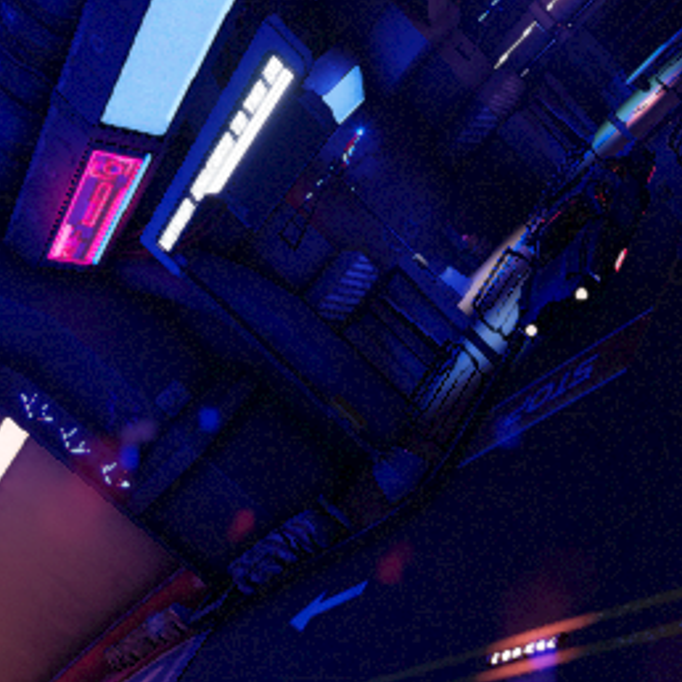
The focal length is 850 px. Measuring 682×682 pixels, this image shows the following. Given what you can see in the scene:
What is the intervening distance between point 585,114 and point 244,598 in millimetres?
22340

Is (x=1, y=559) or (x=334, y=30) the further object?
(x=334, y=30)

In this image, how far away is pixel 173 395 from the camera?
21.8 metres

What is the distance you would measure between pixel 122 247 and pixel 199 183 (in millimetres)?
6716

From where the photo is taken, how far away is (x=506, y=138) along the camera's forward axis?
104ft

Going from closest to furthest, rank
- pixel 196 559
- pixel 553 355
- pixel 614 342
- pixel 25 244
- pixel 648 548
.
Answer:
pixel 648 548
pixel 614 342
pixel 553 355
pixel 25 244
pixel 196 559

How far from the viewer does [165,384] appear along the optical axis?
861 inches

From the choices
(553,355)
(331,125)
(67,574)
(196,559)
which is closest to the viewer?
(331,125)

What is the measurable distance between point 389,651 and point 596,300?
29.9 feet

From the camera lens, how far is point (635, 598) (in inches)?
336

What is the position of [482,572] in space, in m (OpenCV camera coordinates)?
(2.05, 3.38, 11.93)

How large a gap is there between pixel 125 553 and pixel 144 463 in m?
6.36

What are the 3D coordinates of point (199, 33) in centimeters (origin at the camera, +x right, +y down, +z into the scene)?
(-257, -520, 1669)

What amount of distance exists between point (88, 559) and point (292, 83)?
66.7 feet

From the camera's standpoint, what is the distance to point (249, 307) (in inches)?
838

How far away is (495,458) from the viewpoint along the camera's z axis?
1534 centimetres

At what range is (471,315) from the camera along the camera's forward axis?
85.9 feet

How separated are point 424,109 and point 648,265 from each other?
17951mm

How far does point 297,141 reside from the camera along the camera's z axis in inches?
558

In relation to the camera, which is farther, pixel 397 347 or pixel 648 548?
pixel 397 347

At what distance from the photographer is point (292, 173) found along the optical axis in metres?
14.5

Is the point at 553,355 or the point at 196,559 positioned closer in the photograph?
the point at 553,355

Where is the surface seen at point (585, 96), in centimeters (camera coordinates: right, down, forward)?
(906, -858, 3519)
